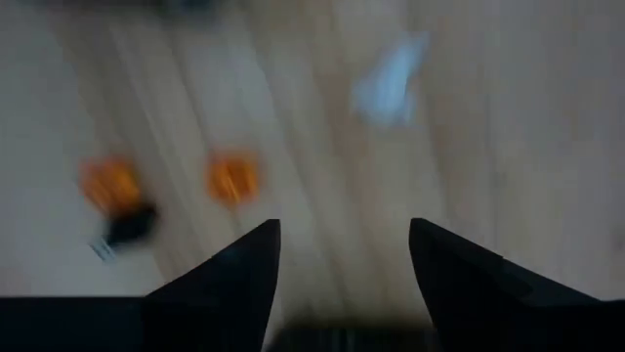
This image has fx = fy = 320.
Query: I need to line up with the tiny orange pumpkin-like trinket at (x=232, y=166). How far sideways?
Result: Left 4.7 centimetres.
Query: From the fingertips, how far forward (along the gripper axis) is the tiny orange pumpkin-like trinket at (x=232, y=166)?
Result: 3.7 centimetres.
